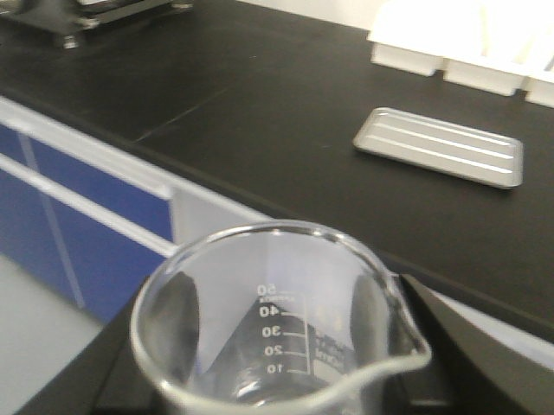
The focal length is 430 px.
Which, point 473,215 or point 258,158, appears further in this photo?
point 258,158

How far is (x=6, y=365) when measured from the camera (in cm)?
116.9

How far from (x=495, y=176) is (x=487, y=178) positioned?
1.4cm

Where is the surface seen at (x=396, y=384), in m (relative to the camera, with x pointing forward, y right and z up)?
(0.083, 0.023, -0.037)

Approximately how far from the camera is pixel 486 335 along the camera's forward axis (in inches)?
3.47

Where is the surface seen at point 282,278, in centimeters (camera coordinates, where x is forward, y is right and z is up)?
(11.8, 0.1, -2.4)

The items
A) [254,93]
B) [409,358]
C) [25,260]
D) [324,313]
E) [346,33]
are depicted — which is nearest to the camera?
[409,358]

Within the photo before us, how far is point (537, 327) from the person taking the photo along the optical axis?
0.434m

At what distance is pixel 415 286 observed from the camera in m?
0.112

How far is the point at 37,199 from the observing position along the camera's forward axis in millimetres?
988

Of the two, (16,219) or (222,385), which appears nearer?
(222,385)

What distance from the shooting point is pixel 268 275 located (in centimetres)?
11.8

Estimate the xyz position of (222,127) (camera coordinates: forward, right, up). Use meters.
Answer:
(0.700, -0.090, 0.107)

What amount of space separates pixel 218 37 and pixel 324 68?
29.3 centimetres

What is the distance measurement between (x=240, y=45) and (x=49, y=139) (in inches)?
18.17

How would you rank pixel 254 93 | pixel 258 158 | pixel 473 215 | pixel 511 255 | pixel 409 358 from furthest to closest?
pixel 254 93 > pixel 258 158 > pixel 473 215 > pixel 511 255 > pixel 409 358

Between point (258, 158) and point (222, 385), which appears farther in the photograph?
point (258, 158)

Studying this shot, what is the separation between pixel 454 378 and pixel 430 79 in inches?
35.35

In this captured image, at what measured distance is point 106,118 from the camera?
712mm

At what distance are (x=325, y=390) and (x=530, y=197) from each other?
24.02 inches

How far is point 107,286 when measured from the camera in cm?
103.8

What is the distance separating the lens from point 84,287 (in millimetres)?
1121

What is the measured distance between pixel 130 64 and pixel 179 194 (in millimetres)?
345
